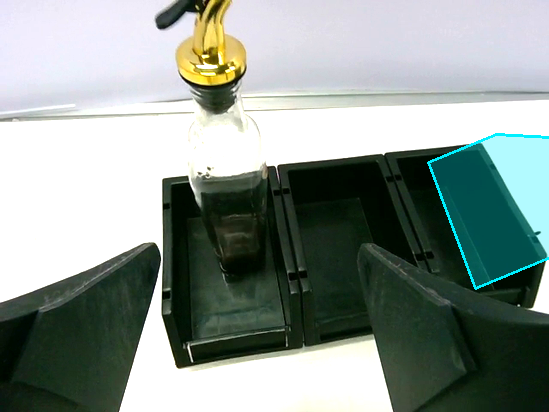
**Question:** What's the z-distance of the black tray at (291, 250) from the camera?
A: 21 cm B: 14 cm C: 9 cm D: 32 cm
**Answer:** D

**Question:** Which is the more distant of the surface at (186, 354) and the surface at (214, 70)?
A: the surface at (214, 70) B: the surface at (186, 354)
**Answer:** B

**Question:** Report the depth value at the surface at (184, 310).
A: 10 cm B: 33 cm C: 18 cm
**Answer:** B

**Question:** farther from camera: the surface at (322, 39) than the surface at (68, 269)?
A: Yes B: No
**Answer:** A

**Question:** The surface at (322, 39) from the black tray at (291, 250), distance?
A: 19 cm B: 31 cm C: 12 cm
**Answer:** B

